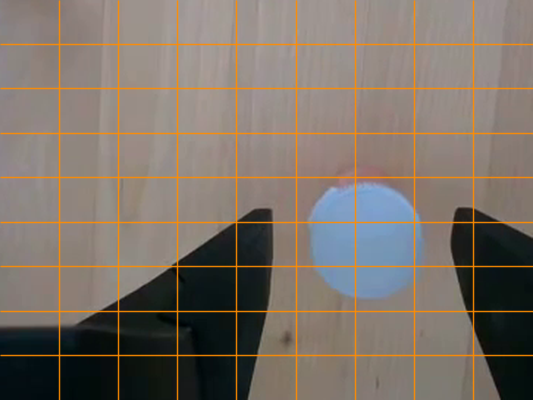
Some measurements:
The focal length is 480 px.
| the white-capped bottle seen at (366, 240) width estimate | 26 millimeters |
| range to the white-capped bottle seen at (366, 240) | 109 millimeters |
